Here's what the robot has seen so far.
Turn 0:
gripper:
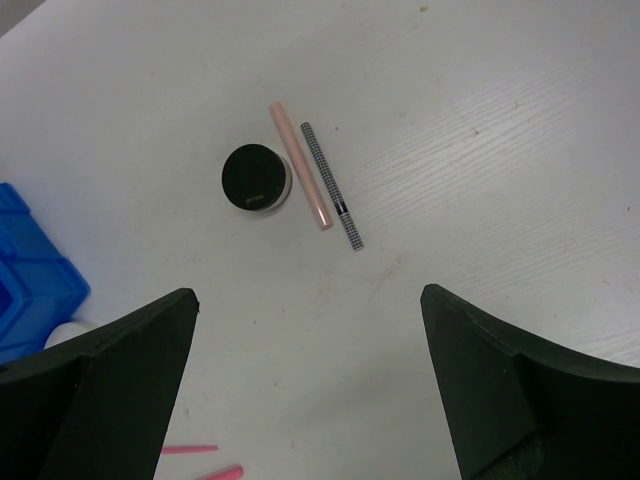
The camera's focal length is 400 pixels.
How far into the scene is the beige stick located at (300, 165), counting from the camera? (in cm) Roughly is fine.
The depth of the beige stick located at (300, 165) is 37 centimeters.
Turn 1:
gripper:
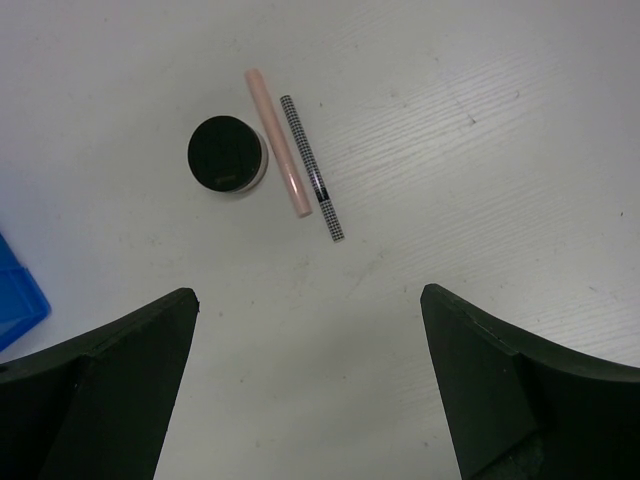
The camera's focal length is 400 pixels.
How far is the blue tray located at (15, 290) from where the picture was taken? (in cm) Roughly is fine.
The distance from the camera to the blue tray located at (15, 290) is 37 centimeters.
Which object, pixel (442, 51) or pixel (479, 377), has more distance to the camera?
Of the pair pixel (442, 51) and pixel (479, 377), the one farther out is pixel (442, 51).
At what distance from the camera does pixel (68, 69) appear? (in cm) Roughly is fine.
The depth of pixel (68, 69) is 37 centimeters.
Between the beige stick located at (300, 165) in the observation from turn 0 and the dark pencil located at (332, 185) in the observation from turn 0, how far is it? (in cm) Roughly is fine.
In the real scene, the dark pencil located at (332, 185) in the observation from turn 0 and the beige stick located at (300, 165) in the observation from turn 0 are separated by 4 centimeters, point to point.
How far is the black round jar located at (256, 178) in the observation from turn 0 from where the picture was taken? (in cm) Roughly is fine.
The black round jar located at (256, 178) in the observation from turn 0 has a depth from the camera of 36 centimeters.
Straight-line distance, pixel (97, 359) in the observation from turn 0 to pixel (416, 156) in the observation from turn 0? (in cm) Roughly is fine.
The direct distance between pixel (97, 359) in the observation from turn 0 and pixel (416, 156) in the observation from turn 0 works out to 31 centimeters.
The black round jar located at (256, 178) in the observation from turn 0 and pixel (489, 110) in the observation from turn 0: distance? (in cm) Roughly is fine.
Taking depth into account, the black round jar located at (256, 178) in the observation from turn 0 and pixel (489, 110) in the observation from turn 0 are 21 centimeters apart.
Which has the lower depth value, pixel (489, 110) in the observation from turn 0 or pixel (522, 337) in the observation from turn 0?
The nearer to the camera, of pixel (489, 110) in the observation from turn 0 and pixel (522, 337) in the observation from turn 0, is pixel (522, 337) in the observation from turn 0.
